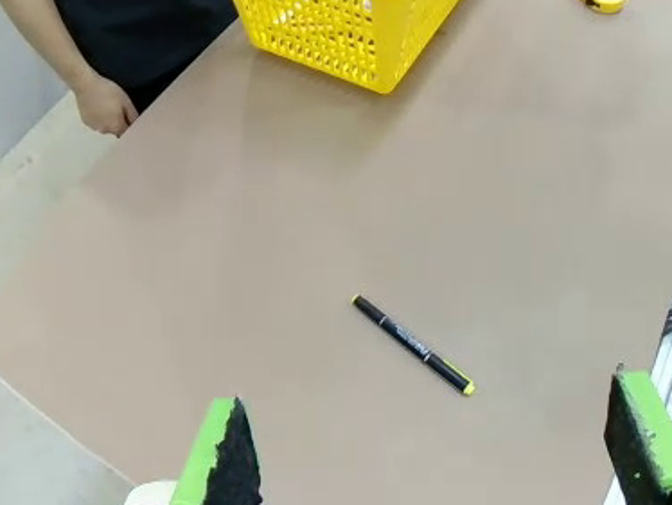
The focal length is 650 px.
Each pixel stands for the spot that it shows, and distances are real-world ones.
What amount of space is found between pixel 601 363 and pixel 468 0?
0.502 m

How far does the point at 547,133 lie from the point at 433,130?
126 millimetres

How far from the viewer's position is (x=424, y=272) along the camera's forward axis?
23.64 inches

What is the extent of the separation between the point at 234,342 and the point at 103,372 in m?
0.126

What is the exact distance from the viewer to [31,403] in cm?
54.9

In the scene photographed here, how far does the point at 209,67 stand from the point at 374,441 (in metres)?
0.471

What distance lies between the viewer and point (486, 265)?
600 mm

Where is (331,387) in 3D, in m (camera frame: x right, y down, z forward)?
(-0.005, 0.115, 0.550)

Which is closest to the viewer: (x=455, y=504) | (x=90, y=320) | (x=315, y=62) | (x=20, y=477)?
(x=455, y=504)

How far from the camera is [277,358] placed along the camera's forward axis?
1.852 feet

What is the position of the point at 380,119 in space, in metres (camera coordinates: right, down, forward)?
(0.047, -0.144, 0.693)

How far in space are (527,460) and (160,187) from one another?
1.454 feet

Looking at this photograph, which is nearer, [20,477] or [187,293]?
[187,293]

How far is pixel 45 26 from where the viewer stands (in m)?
0.809

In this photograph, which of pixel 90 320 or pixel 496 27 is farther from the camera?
pixel 496 27

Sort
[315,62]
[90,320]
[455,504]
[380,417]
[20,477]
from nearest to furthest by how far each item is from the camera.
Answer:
[455,504] < [380,417] < [90,320] < [315,62] < [20,477]

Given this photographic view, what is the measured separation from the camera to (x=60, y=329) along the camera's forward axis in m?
0.584

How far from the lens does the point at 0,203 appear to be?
1770 millimetres

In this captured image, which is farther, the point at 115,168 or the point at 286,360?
the point at 115,168

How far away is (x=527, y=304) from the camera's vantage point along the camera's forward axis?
57.8cm

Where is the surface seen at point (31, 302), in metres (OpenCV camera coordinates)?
(-0.303, 0.054, 0.600)

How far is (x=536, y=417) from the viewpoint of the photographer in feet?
1.725

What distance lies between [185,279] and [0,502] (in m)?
1.140
